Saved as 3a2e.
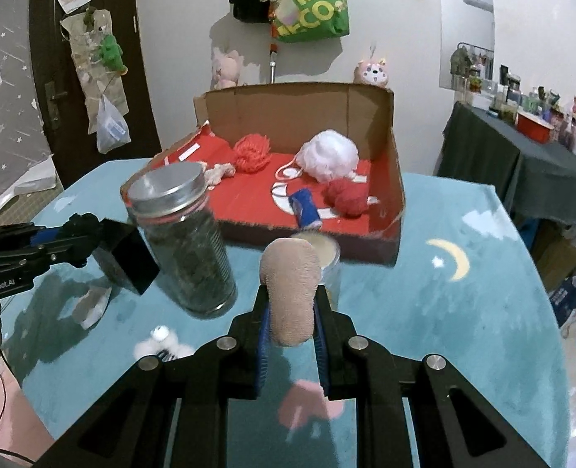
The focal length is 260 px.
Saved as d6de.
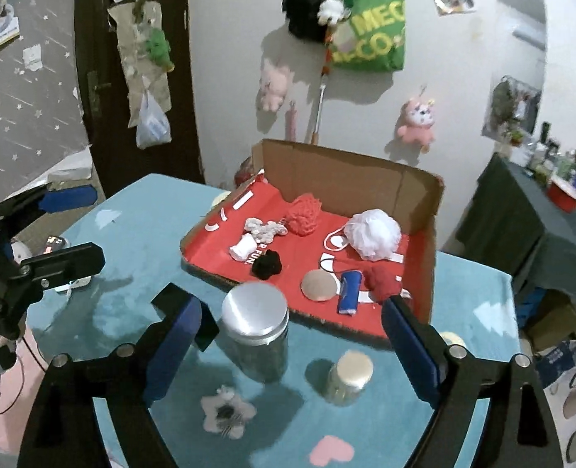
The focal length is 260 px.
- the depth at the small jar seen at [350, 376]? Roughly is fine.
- 8 in
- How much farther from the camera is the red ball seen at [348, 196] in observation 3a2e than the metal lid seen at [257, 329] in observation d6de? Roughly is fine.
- 4 in
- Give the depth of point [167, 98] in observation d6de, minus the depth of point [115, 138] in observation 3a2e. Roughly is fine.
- 8 in
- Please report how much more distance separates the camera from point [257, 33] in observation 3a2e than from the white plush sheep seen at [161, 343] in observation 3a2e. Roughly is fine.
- 32 in
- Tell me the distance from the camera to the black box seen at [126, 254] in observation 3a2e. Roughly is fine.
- 8 in
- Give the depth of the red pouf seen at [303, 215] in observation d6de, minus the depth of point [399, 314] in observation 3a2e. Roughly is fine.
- 9 in
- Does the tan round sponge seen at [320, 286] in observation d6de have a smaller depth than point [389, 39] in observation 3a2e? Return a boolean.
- true
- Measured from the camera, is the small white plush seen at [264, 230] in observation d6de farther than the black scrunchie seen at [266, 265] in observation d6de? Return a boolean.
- true
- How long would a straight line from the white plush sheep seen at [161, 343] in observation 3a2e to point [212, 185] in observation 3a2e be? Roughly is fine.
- 11 in
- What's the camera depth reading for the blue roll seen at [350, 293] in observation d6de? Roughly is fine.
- 14 in
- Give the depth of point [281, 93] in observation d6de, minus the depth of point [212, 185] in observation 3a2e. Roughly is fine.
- 31 in
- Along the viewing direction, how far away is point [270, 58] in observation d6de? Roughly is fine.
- 45 in
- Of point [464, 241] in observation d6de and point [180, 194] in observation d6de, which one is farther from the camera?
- point [464, 241] in observation d6de
